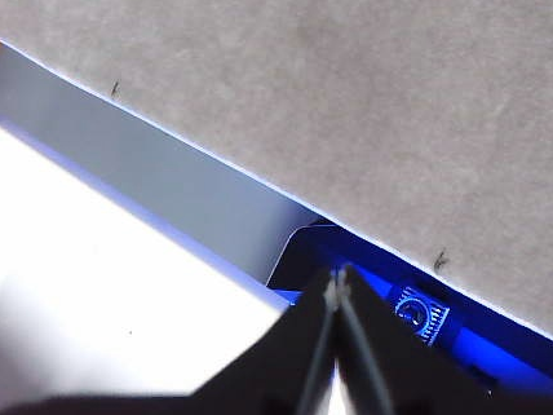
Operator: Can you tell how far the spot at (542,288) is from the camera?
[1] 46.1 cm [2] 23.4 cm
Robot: [2] 23.4 cm
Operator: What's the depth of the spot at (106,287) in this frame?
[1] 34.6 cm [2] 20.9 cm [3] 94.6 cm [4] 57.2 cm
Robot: [1] 34.6 cm
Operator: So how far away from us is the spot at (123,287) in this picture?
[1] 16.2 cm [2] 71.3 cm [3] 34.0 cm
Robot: [3] 34.0 cm
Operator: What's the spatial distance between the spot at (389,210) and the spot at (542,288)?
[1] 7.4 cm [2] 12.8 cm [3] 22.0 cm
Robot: [1] 7.4 cm
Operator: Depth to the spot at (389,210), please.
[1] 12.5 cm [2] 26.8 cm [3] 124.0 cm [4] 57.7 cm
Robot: [2] 26.8 cm
